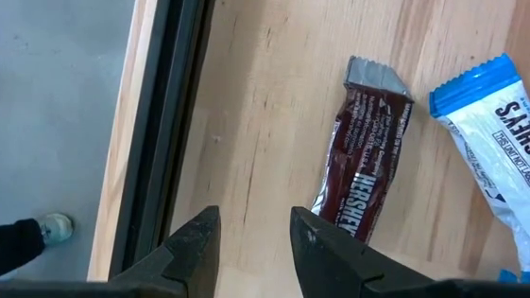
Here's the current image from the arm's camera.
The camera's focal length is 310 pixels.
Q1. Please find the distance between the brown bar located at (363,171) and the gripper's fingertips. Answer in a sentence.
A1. I estimate 5.0 centimetres.

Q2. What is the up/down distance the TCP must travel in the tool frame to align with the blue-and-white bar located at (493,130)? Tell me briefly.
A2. Looks like 3.1 centimetres up.

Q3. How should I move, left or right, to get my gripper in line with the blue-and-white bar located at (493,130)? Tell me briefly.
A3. right

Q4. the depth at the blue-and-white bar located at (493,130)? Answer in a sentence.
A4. It's roughly 10.9 centimetres from the lens.

